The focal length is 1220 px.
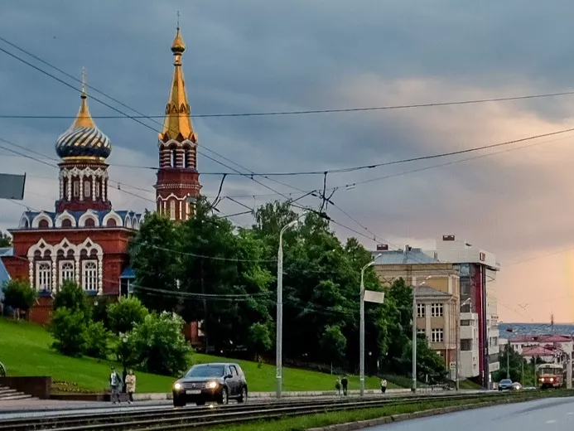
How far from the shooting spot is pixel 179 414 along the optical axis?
31.9m

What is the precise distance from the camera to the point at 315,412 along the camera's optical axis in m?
36.1

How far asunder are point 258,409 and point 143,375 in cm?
3228

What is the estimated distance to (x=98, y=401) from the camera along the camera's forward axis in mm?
52863

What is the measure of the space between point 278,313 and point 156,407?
12954mm

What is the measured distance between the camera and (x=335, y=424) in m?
29.0

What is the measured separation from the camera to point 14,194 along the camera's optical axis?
93.7 ft

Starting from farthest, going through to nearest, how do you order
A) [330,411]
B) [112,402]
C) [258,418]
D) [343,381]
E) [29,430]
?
[343,381] → [112,402] → [330,411] → [258,418] → [29,430]

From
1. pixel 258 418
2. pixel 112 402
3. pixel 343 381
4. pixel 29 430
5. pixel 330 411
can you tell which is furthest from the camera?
pixel 343 381

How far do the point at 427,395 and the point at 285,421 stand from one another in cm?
3538

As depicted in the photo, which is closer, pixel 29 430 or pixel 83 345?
pixel 29 430

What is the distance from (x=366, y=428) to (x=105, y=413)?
750 centimetres

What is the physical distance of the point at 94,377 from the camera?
64.1 m

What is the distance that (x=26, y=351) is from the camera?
72850mm

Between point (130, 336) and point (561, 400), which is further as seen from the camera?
point (130, 336)

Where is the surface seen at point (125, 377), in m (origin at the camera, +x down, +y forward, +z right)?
(7.53, 56.55, -7.51)

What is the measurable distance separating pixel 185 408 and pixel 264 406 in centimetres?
312

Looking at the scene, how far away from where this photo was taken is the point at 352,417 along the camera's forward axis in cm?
3231

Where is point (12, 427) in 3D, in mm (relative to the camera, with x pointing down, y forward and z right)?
(4585, 26358, -5958)

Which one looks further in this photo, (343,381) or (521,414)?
(343,381)

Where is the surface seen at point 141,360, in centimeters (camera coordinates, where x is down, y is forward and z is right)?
(841, 7040, -844)

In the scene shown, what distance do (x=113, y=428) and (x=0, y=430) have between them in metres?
2.37

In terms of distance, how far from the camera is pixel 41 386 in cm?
5343
